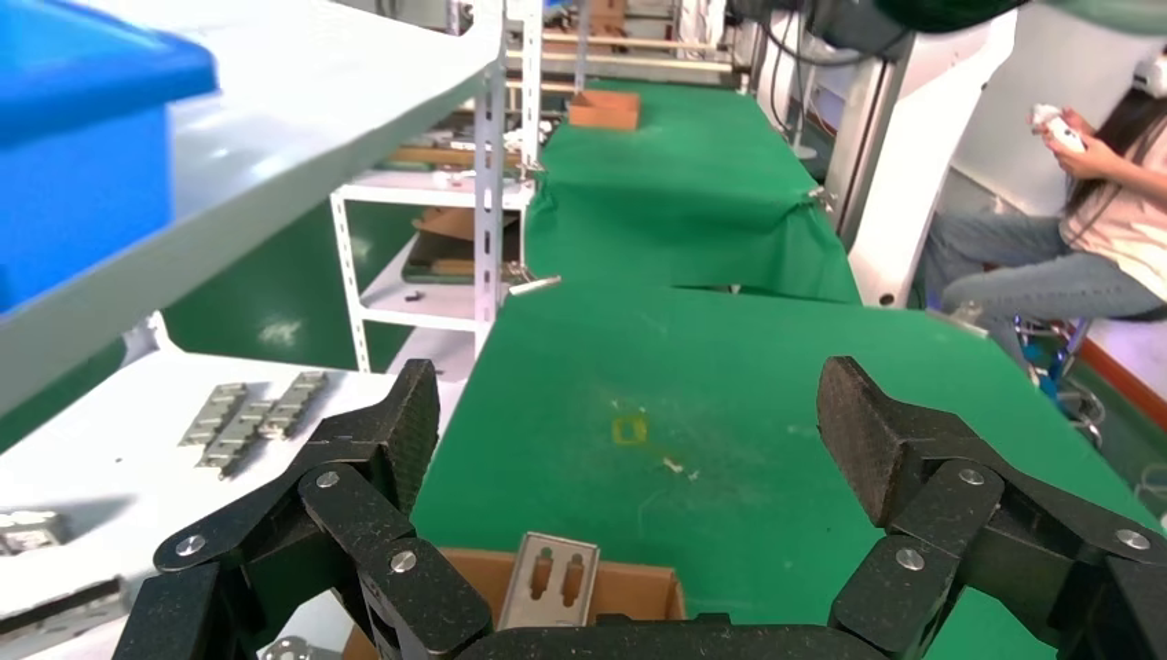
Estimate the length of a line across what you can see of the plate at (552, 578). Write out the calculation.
Physical span ~ 4.9 cm
Edge pixels: (511, 580), (592, 596)
Span in pixels = sqrt((592 - 511)**2 + (596 - 580)**2) = 83 px
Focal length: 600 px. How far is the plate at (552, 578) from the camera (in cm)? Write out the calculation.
Distance = focal length * physical span / span in pixels = 600 * 4.9 / 83 = 35.4 cm
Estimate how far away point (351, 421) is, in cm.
12.7
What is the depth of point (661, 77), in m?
2.301
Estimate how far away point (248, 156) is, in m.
0.268
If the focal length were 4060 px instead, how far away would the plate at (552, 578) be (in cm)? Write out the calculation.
Distance = focal length * physical span / span in pixels = 4060 * 4.9 / 83 = 239.7 cm
